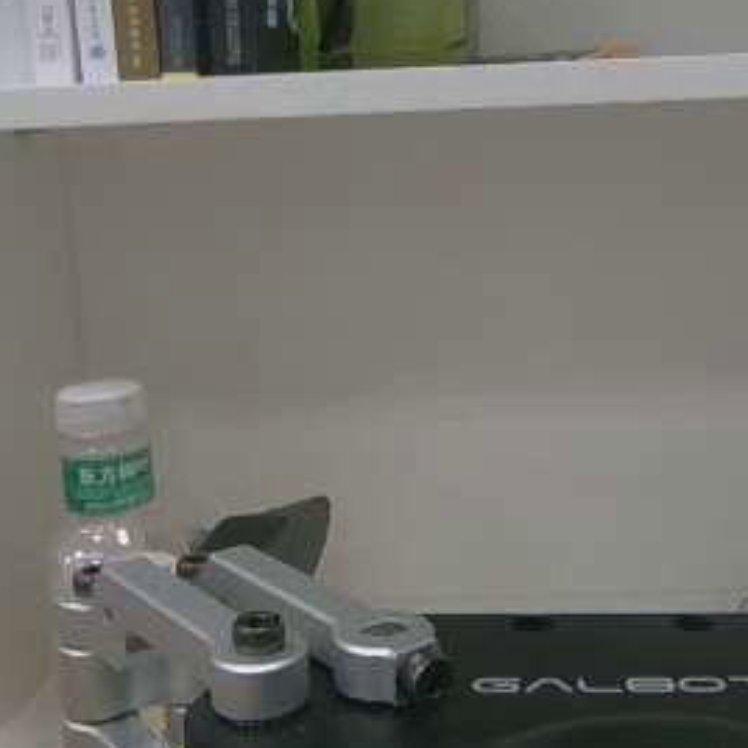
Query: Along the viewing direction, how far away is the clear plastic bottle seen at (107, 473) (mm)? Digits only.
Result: 516
